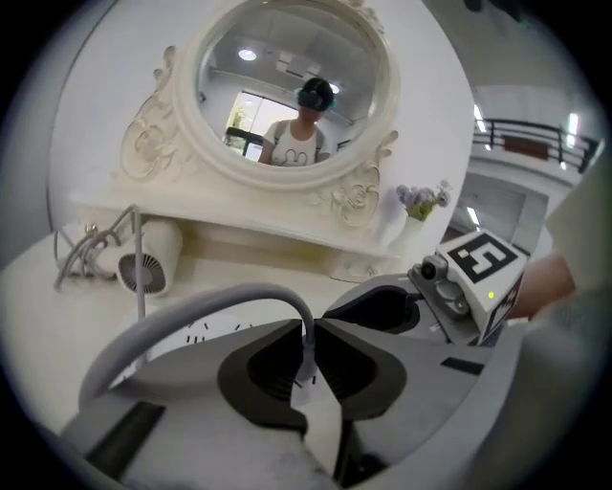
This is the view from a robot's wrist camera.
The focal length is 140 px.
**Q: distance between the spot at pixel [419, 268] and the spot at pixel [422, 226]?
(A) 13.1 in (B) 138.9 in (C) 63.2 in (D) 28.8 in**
A

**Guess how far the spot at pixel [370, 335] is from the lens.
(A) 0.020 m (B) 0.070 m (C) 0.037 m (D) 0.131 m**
B

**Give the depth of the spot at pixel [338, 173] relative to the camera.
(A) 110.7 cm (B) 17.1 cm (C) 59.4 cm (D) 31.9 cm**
D

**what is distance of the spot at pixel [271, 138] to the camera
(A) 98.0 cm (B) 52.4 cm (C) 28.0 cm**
C

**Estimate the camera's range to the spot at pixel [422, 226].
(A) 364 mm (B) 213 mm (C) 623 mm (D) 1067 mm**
A

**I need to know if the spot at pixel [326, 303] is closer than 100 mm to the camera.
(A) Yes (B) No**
B

